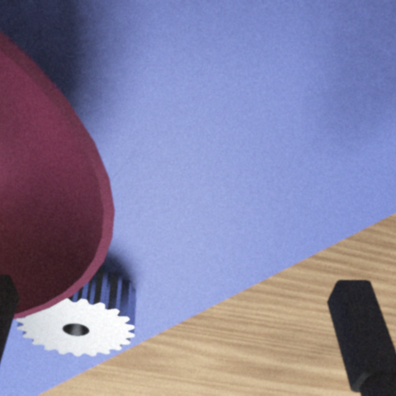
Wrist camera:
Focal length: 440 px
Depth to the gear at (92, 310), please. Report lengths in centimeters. 18 centimeters
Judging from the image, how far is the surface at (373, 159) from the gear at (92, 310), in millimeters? 122 millimeters
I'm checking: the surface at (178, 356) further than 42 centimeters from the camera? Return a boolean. false
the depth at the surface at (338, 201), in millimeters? 170 millimeters
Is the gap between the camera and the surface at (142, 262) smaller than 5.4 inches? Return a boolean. false
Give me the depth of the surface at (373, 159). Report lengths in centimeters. 16 centimeters
